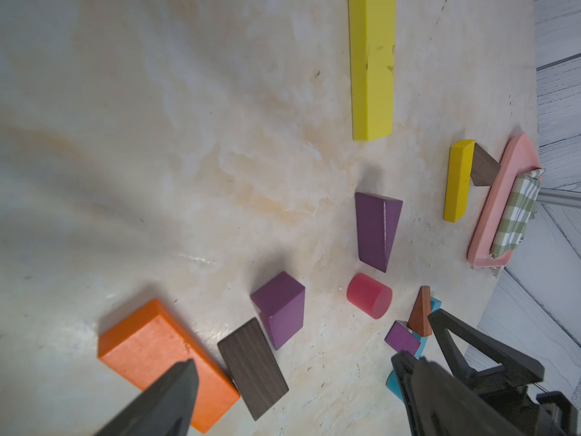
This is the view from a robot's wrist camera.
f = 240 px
The point at (442,57) is at a depth of 22 centimeters.
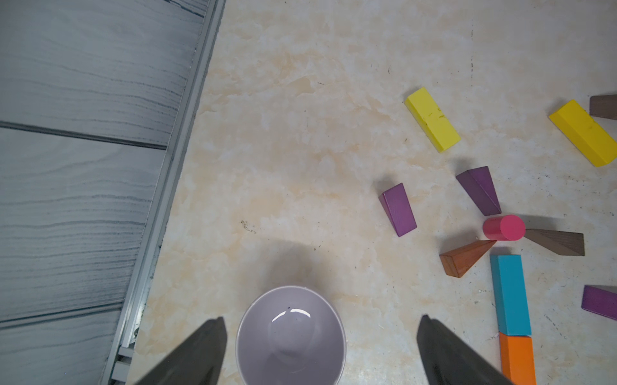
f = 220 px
The point at (272,64) is at a depth of 34 centimeters.
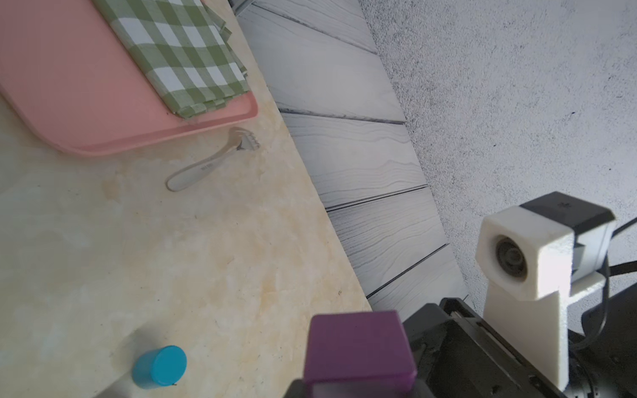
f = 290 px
The point at (70,221) is at a depth of 25 centimeters.
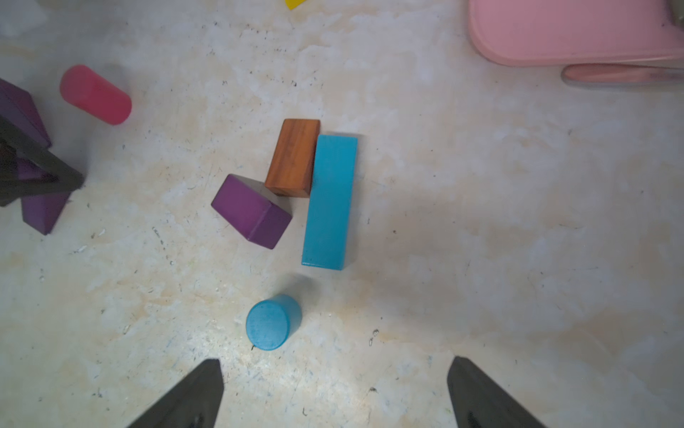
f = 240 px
The point at (433,43) is at a depth of 19 centimeters.
